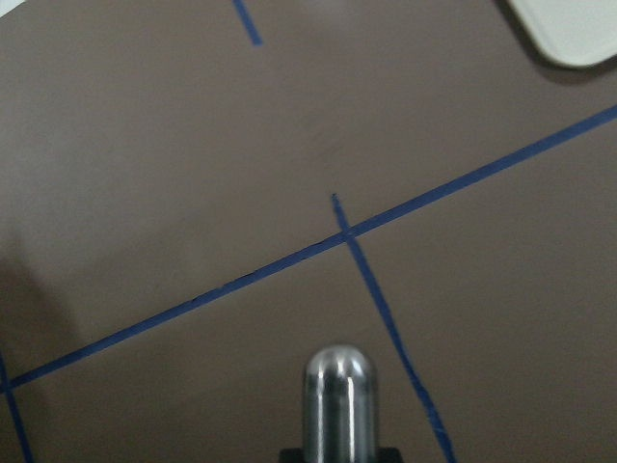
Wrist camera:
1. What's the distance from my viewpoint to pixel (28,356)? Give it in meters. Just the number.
0.467
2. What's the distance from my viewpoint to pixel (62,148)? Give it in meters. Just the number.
0.479
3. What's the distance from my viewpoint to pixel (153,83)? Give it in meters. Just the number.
0.460
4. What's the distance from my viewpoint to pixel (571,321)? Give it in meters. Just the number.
0.357
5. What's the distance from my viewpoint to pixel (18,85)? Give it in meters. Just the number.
0.499
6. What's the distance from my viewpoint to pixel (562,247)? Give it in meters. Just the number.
0.362
